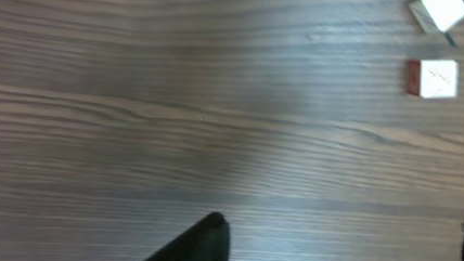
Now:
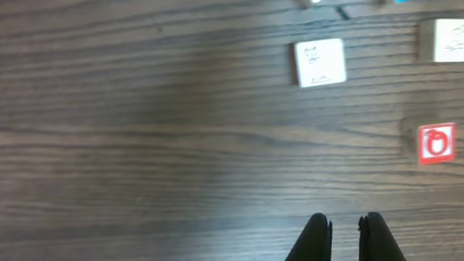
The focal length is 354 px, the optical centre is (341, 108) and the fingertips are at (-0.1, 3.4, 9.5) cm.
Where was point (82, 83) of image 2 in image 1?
[242, 75]
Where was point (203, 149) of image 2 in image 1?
[325, 140]
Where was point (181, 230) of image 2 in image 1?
[296, 206]
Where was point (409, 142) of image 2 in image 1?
out of view
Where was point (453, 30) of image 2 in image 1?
out of view
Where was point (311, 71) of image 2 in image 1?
[430, 84]
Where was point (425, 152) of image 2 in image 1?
out of view
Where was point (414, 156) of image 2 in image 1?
out of view
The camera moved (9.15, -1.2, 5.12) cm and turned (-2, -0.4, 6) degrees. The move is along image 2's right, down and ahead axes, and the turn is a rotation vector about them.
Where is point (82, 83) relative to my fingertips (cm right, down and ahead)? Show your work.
In image 1: (242, 75)
Lens distortion: small
Corrected for the turn = (242, 75) rotated by (2, 0.4, -6) degrees = (241, 73)
Disparity in x = 241 − 82 = 159 px
Pixels from centre = 241 − 341 = -100 px
Depth = (focal length × move right − pixels from centre × move ahead) / disparity = (354 × 9.15 − (-100) × 5.12) / 159 = (3239.1 − (-512)) / 159 = 3751.1 / 159 = 23.6 cm
Right of the camera ≈ -17.5 cm
Down from the camera ≈ -1.7 cm
Offset = (right, down, depth) − fingertips = (-17.5, -1.7, 23.6) − (-0.1, 3.4, 9.5) = (-17.4, -5.1, 14.1) cm
Between the fingers? no
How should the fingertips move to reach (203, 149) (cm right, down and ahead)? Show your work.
In image 1: (325, 140)
Lens distortion: small
Corrected for the turn = (325, 140) rotated by (2, 0.4, -6) degrees = (330, 129)
Disparity in x = 330 − 203 = 127 px
Pixels from centre = 330 − 341 = -11 px
Depth = (focal length × move right − pixels from centre × move ahead) / disparity = (354 × 9.15 − (-11) × 5.12) / 127 = (3239.1 − (-56.32)) / 127 = 3295.42 / 127 = 25.9 cm
Right of the camera = (x − centre x) × depth / focal length = (203 − 341) × 25.9 / 354 = -10.1 cm
Down from the camera = (y − centre y) × depth / focal length = (149 − 108) × 25.9 / 354 = 3.0 cm
Offset = (right, down, depth) − fingertips = (-10.1, 3.0, 25.9) − (-0.1, 3.4, 9.5) = (-10.0, -0.4, 16.4) cm
Between the fingers? no
